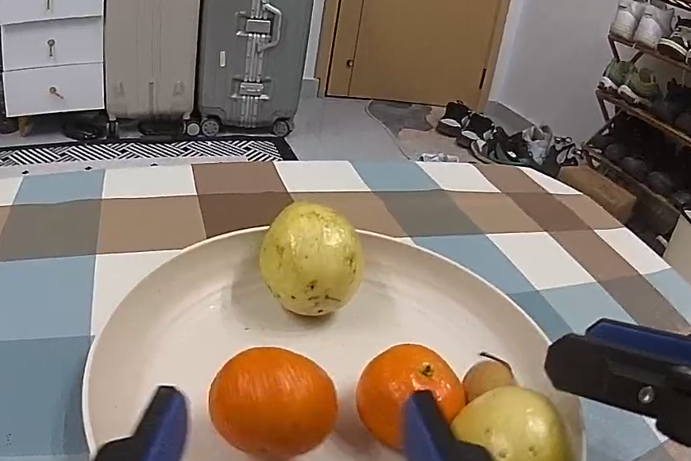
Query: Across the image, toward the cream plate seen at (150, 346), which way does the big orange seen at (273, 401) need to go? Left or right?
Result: left
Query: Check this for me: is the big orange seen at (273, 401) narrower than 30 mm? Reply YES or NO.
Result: NO.
